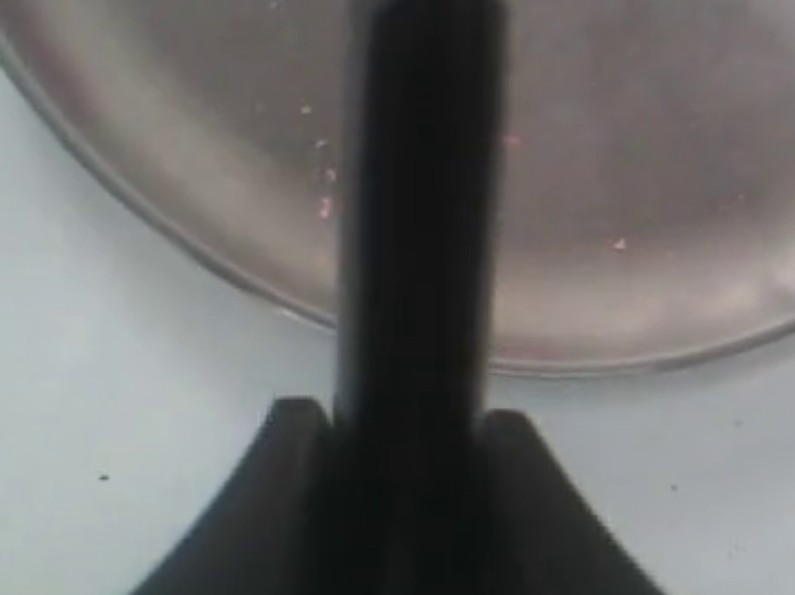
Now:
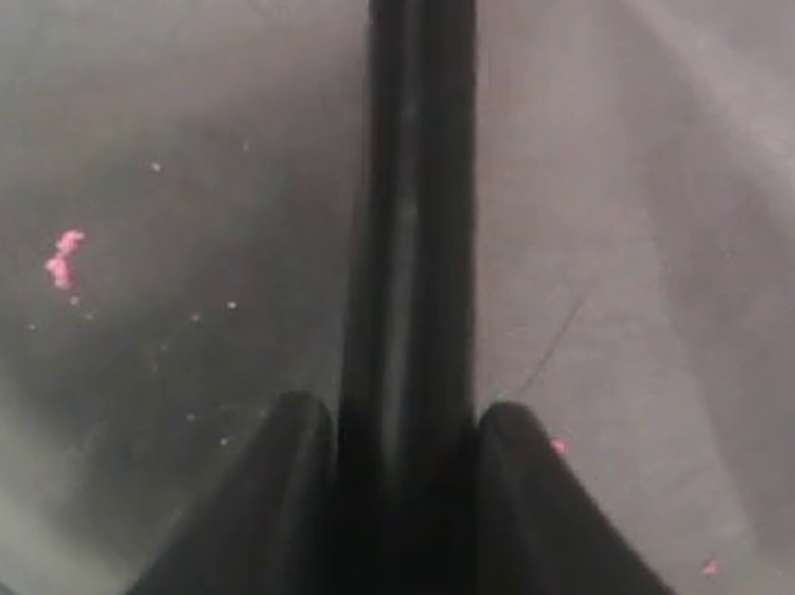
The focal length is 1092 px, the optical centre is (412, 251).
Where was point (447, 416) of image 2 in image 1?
on the gripper
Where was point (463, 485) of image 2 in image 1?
on the gripper
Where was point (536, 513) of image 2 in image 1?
on the gripper
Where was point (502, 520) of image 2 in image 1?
on the gripper
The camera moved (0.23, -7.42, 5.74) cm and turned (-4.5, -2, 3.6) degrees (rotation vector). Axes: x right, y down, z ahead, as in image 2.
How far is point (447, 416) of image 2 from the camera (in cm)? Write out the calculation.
Same point in image 1: it moves with the camera, so can't triangulate
Depth ≈ 11.3 cm
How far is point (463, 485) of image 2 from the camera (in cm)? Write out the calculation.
Same point in image 1: it moves with the camera, so can't triangulate
Depth ≈ 10.0 cm
